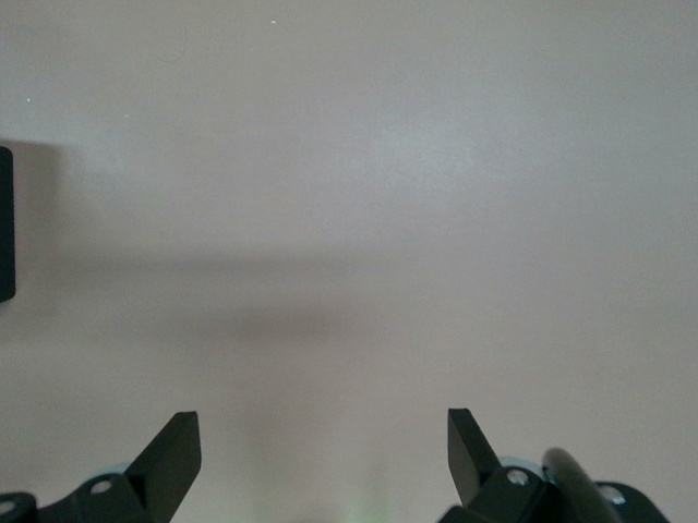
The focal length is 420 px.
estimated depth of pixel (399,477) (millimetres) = 669
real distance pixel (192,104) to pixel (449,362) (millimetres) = 527
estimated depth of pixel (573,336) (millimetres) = 623
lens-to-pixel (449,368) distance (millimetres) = 637
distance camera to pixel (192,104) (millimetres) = 586
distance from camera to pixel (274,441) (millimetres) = 665
